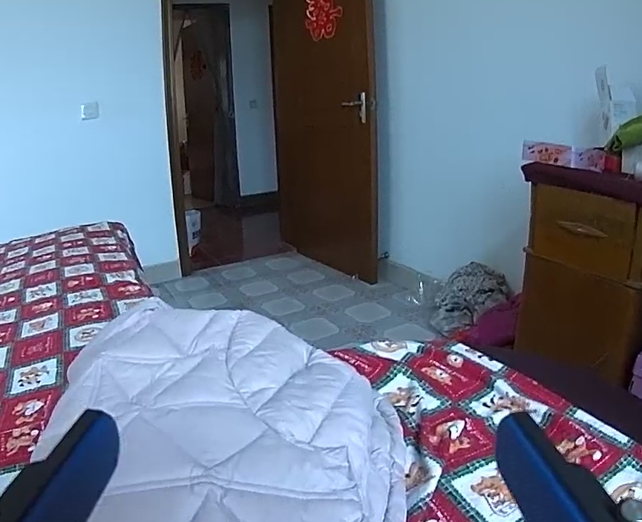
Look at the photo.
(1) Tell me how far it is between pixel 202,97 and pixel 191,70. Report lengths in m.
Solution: Approximately 0.29 meters
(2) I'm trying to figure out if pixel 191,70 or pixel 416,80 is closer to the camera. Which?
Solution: Pixel 416,80
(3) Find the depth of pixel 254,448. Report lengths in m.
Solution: Approximately 0.28 meters
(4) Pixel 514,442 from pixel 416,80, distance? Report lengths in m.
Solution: Approximately 2.09 meters
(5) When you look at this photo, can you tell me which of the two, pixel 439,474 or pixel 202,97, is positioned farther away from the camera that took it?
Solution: Pixel 202,97
